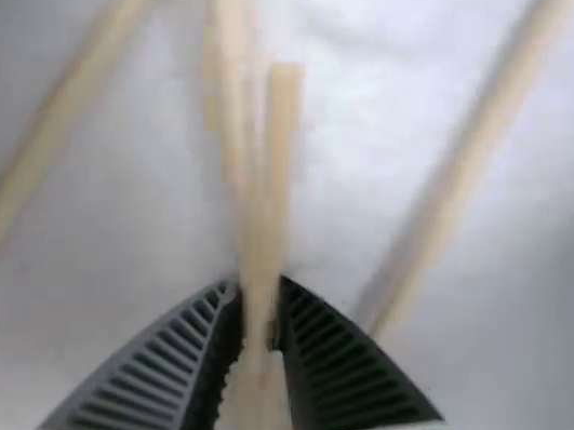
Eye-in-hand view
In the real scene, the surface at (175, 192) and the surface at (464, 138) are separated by 7 centimeters, point to point.
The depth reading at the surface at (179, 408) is 9 centimeters.
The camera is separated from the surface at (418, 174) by 12 centimeters.
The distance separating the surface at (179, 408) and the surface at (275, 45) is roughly 8 centimeters.
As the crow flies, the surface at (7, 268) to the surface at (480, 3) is 13 centimeters.
